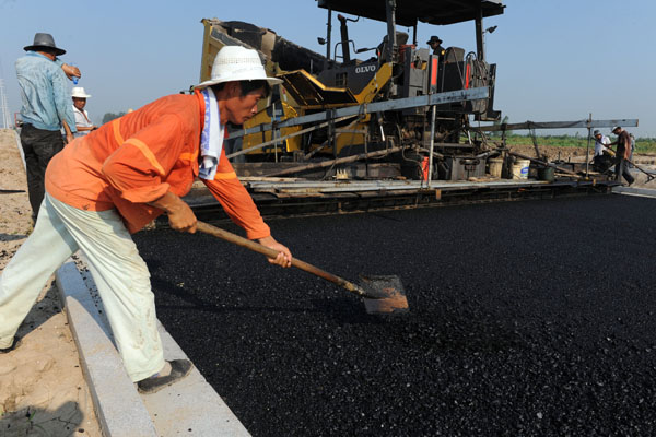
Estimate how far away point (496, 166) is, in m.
7.777
